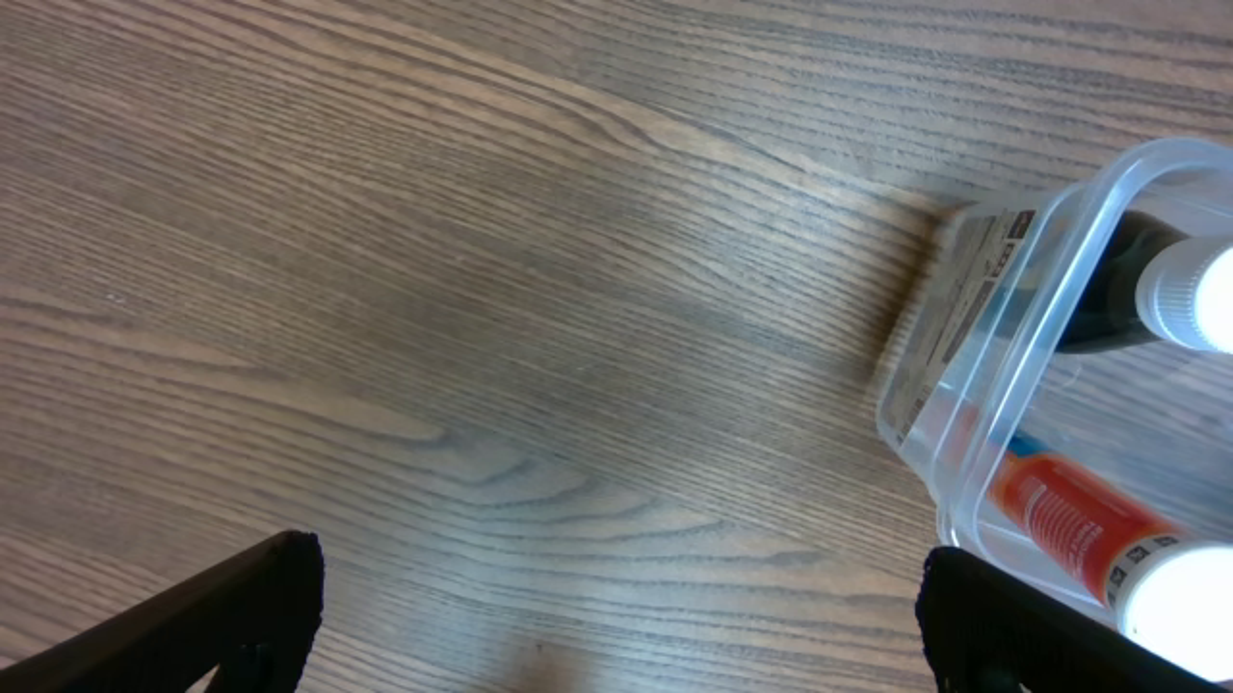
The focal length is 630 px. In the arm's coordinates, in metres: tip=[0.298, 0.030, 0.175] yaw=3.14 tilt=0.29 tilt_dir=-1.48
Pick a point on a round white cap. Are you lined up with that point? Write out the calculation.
Round white cap: pixel (1183, 291)
Spot straight below the gripper: (628, 356)
Gap right in the image ≈ 0.141 m
Gap up in the image ≈ 0.038 m
Image right, in the arm's axes = (cos(yaw), sin(yaw)) = (cos(3.14), sin(3.14)) = (-1.000, 0.002)
Image up, in the arm's axes = (-sin(yaw), cos(yaw)) = (-0.002, -1.000)
Move = gap right × image right + gap up × image up = 0.141 × (-1.000, 0.002) + 0.038 × (-0.002, -1.000) = (-0.141, -0.038) m
Target = tip + move = (0.298, 0.030) + (-0.141, -0.038) = (0.157, -0.008) m
Distance to move = √((-0.141)² + (-0.038)²) = 0.146 m
Lined up (within 0.02 m)? 0.146 ≥ 0.02, so no
